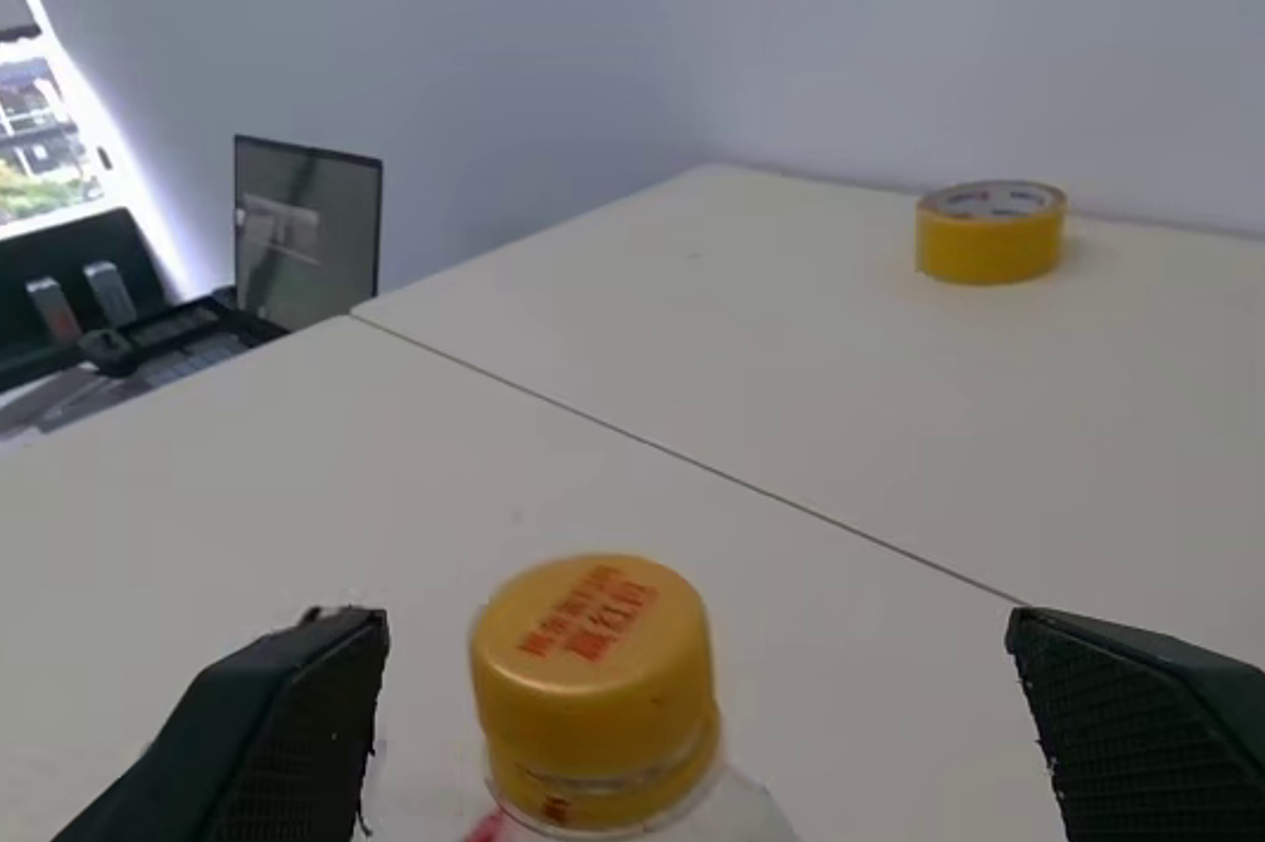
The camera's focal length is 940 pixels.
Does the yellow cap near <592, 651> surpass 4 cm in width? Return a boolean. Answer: False
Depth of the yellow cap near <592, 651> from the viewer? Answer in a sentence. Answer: The range from the camera to the yellow cap near <592, 651> is 10.1 cm.
